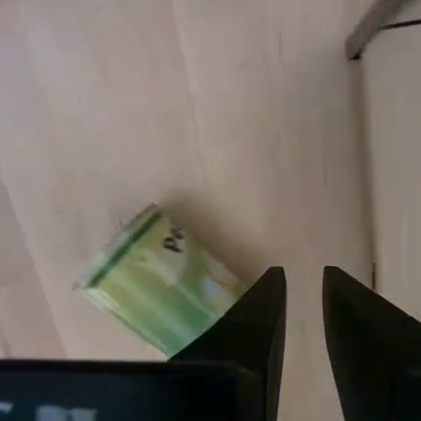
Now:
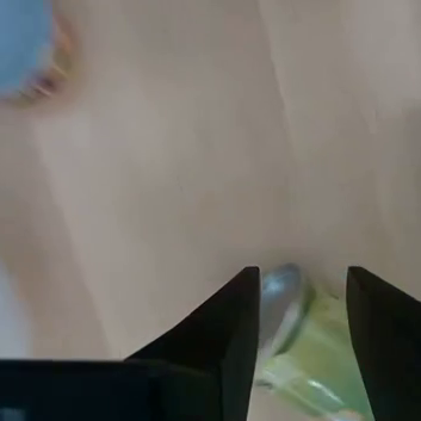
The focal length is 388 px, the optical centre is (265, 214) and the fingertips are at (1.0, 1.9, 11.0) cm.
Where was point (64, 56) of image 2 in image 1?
out of view
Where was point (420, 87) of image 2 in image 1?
[338, 25]
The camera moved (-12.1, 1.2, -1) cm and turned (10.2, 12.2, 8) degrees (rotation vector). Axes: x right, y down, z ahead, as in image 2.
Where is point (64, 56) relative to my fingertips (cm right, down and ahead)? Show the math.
Match in image 1: out of view, so can't triangulate
Depth by eye ≈ 20.3 cm
Right of the camera ≈ -10.6 cm
Down from the camera ≈ -8.4 cm
Offset = (right, down, depth) - fingertips = (-10.6, -8.4, 20.3) - (1.0, 1.9, 11.0) = (-11.6, -10.3, 9.3) cm
If I closed now, would that point be between the fingertips? no
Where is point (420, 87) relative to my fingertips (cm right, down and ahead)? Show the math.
Match in image 1: (338, 25)
Lens distortion: small
Without the rotation = (338, 25) rotated by (-10.2, -12.2, -8) degrees = (232, 104)
Shift in x = 232 - 420 = -188 px
Pixels from centre = 232 - 265 = -33 px
Depth = (focal length × move right - pixels from centre × move ahead) / shift = (388 × (-12.1) - (-33) × (-1)) / (-188) = (-4694.8 - 33) / (-188) = -4727.8 / (-188) = 25.1 cm
Right of the camera = (x - centre x) × depth / focal length = (420 - 265) × 25.1 / 388 = 10.0 cm
Down from the camera = (y - centre y) × depth / focal length = (87 - 214) × 25.1 / 388 = -8.2 cm
Offset = (right, down, depth) - fingertips = (10.0, -8.2, 25.1) - (1.0, 1.9, 11.0) = (9.0, -10.1, 14.1) cm
If I closed now, would that point be between the fingertips? no
